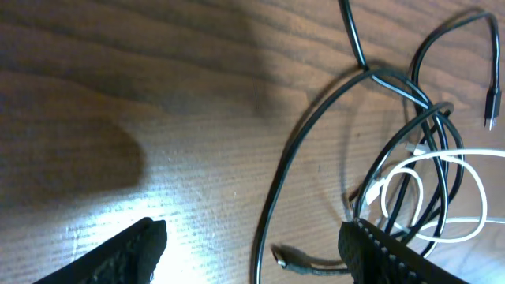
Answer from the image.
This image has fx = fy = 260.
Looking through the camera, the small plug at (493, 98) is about twenty-six centimetres away.
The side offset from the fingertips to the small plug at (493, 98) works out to twenty-five centimetres right.
